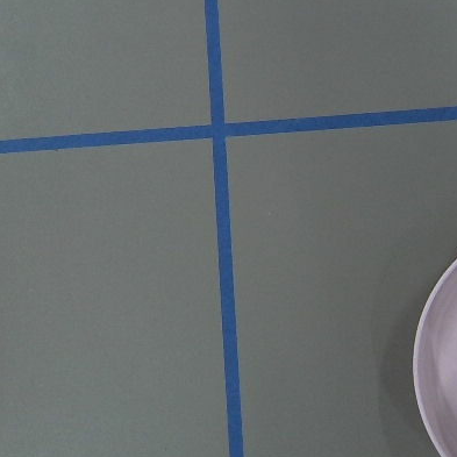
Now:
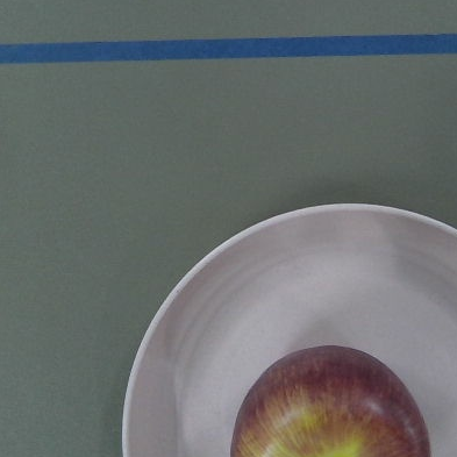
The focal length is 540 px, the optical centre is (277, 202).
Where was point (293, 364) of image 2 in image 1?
out of view
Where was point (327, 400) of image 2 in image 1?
out of view
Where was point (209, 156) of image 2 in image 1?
[438, 189]
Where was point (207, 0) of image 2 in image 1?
[428, 82]
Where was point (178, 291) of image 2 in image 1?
[443, 280]
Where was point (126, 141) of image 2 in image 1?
[379, 181]
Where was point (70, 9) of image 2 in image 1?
[333, 93]
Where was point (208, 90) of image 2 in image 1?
[434, 143]
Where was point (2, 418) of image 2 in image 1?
[307, 377]
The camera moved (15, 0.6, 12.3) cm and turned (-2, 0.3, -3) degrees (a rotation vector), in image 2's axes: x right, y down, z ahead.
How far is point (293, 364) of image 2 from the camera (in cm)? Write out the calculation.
In image 1: out of view, so can't triangulate
Depth by eye ≈ 21.3 cm
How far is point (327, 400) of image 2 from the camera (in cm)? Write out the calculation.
In image 1: out of view, so can't triangulate
Depth by eye ≈ 19.0 cm
